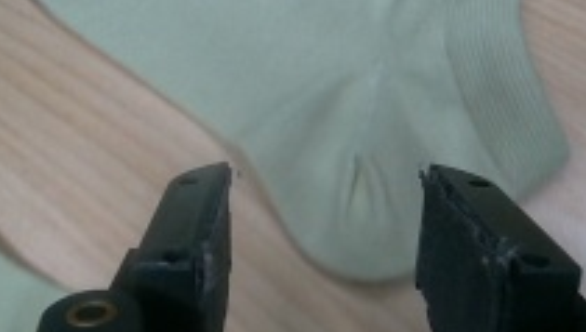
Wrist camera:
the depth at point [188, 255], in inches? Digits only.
2.9
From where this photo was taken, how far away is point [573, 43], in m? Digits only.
0.170
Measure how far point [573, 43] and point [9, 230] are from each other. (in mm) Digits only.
164
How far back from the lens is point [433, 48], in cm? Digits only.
17.2
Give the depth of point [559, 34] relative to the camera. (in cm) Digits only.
17.1
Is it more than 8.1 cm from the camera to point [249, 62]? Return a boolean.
True
